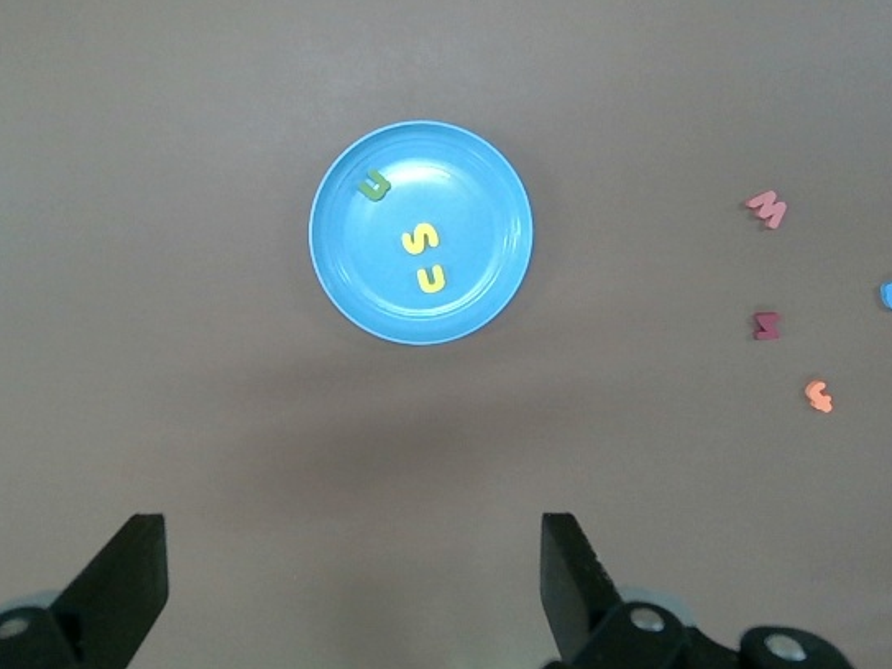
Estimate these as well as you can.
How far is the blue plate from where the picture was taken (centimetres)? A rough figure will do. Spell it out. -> Fifty-eight centimetres
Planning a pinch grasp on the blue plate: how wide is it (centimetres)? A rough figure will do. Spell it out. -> Twenty centimetres
